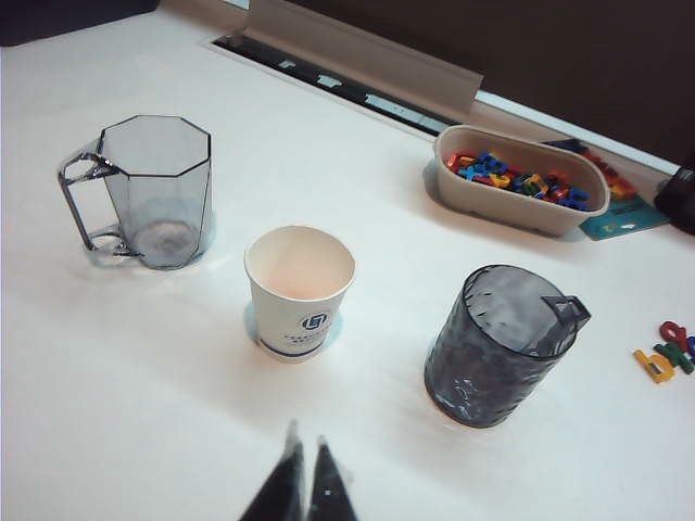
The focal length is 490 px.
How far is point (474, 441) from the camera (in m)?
0.355
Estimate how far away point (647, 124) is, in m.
0.636
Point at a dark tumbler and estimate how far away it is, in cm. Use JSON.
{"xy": [495, 345], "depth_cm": 29.8}
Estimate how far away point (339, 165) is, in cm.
55.7
